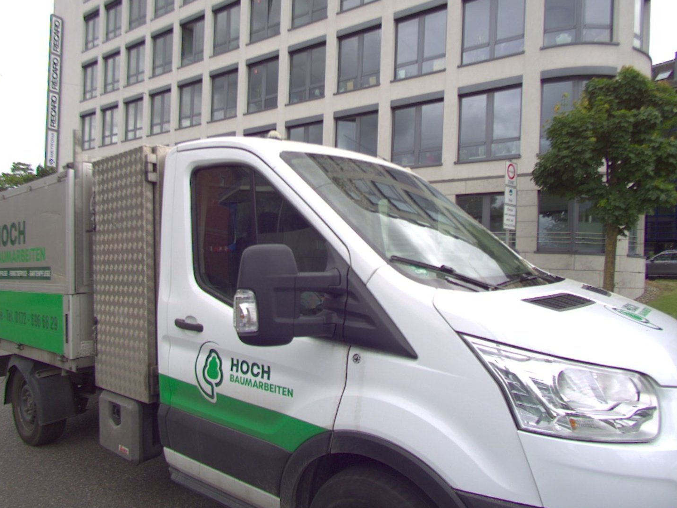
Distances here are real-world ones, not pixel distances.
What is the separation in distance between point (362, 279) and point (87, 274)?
6.07 feet

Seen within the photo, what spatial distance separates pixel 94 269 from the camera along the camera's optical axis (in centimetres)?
302

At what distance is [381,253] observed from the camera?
361 centimetres

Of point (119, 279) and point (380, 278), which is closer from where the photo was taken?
point (380, 278)

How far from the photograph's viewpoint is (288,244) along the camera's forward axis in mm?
4444

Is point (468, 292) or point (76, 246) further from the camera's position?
point (76, 246)

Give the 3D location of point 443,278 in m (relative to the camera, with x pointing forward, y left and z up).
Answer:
(3.07, -0.67, -0.16)

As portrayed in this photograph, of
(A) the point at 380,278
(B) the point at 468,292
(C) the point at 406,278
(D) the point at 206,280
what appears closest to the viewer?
(A) the point at 380,278

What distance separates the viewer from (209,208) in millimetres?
2602

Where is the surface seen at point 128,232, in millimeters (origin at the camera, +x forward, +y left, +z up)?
(2807, 1282, 129)

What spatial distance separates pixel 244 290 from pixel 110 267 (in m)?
1.11

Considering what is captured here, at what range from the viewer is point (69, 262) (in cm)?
326

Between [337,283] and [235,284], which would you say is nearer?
[337,283]

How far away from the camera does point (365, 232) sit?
12.9ft

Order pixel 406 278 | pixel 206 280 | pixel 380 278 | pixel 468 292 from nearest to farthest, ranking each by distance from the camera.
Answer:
pixel 380 278
pixel 468 292
pixel 406 278
pixel 206 280

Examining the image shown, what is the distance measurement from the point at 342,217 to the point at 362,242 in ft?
0.91

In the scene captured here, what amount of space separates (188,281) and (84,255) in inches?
29.2

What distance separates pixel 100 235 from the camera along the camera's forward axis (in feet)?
9.94

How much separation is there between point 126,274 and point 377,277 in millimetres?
1699

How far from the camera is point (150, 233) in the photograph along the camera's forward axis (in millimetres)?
2793

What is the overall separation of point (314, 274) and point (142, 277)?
3.75ft

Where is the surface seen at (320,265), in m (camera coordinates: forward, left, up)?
(2.61, 0.10, -0.06)

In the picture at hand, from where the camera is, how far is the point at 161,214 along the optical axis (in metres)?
2.54
